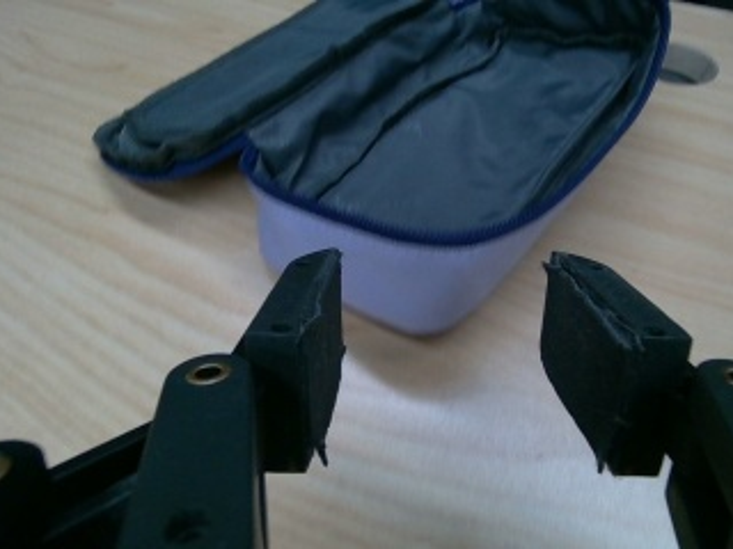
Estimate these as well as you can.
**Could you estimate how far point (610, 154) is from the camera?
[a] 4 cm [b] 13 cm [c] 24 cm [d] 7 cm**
c

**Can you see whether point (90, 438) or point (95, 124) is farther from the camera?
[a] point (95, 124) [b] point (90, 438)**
a

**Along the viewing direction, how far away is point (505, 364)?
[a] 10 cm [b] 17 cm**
b

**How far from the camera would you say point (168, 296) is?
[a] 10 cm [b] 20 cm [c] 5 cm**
b

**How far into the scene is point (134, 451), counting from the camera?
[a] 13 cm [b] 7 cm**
b

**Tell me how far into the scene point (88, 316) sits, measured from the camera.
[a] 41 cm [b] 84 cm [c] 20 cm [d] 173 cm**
c

